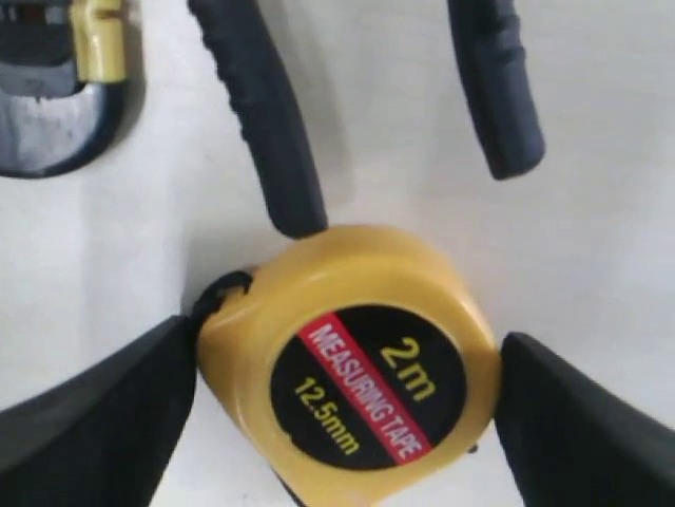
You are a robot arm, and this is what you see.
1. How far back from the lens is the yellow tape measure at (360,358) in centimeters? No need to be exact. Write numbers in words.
ten centimetres
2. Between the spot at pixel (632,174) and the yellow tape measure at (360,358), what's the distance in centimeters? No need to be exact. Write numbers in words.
seven centimetres
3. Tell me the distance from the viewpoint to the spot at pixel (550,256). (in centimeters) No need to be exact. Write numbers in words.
twelve centimetres
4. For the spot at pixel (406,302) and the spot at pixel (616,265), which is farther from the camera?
the spot at pixel (616,265)
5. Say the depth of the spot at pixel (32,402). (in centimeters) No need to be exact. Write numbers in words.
eight centimetres
